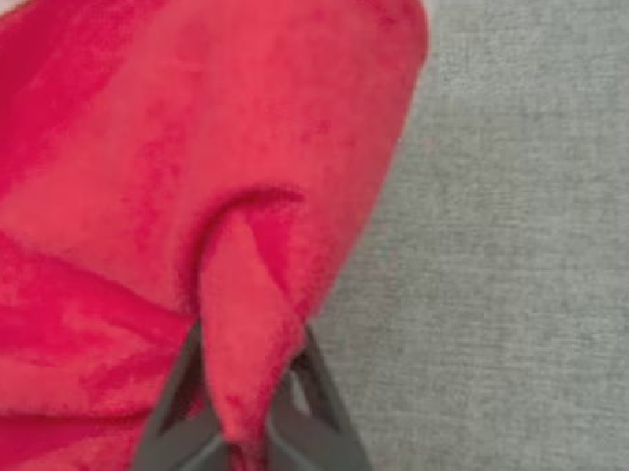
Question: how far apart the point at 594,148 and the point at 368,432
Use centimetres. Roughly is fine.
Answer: I get 9 centimetres.

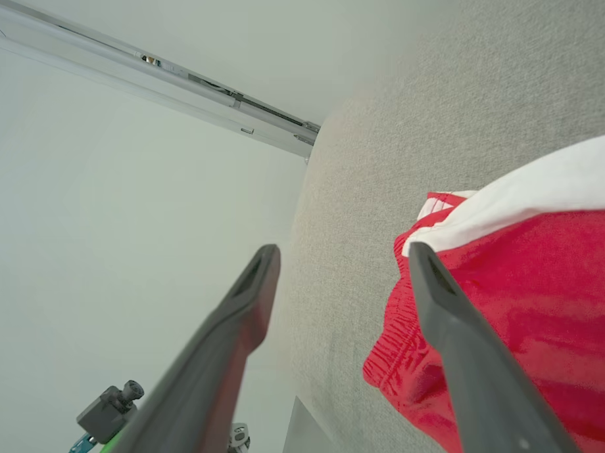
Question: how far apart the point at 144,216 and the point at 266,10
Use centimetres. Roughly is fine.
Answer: I get 62 centimetres.

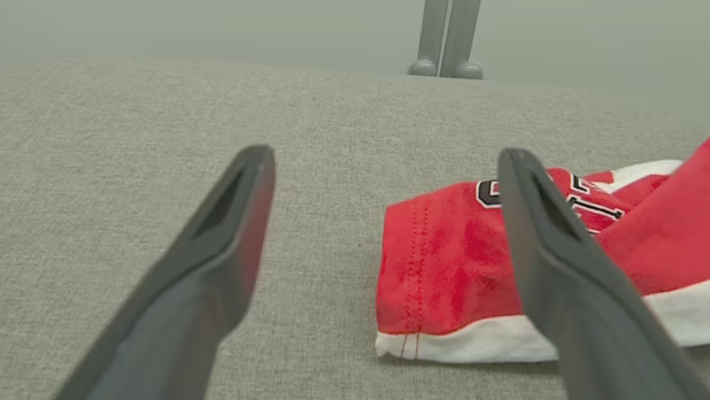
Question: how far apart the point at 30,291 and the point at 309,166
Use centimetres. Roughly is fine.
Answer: I get 15 centimetres.

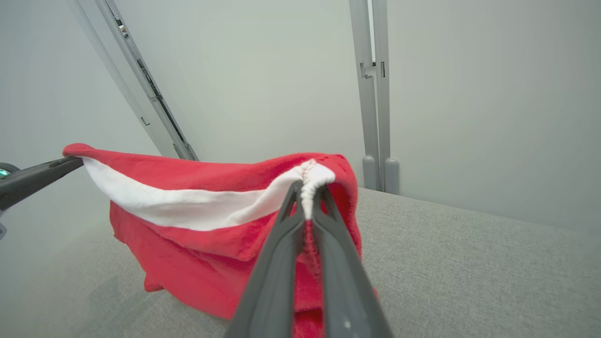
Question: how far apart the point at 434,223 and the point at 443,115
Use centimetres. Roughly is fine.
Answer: I get 33 centimetres.

